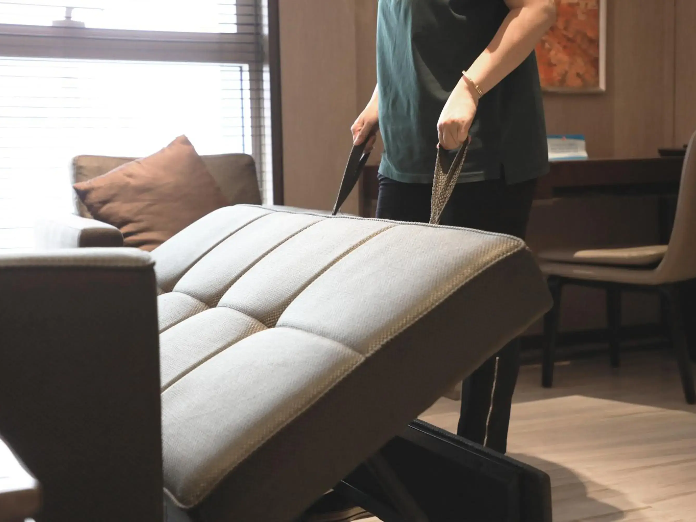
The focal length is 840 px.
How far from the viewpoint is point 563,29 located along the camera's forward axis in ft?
12.4

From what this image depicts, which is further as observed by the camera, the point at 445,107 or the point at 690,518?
the point at 690,518

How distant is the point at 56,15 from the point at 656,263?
2.33 metres

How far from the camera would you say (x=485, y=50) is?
157 centimetres

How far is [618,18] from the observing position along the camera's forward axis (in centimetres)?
391

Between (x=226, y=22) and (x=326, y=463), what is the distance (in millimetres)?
2645

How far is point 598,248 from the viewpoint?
3.18m

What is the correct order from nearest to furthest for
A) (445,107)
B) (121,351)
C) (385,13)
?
(121,351), (445,107), (385,13)

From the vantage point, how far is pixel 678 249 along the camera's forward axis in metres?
2.85

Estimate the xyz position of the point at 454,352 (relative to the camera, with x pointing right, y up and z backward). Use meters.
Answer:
(0.13, -0.11, -1.05)

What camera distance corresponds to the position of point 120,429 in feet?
2.64

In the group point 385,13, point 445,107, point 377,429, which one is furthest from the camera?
point 385,13

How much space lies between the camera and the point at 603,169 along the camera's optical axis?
10.8ft

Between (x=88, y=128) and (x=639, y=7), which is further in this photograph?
(x=639, y=7)

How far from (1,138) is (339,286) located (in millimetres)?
2255

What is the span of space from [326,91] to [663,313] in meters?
1.97

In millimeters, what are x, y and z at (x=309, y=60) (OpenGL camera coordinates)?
(-148, 776, -3256)

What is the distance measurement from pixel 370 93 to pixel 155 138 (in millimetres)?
883

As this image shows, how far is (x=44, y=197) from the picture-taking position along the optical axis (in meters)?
3.07

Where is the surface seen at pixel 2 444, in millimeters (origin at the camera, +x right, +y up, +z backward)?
(-169, -89, -409)

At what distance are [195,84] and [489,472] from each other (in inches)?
94.6

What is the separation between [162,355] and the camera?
1274mm

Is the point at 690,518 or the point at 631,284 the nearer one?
the point at 690,518
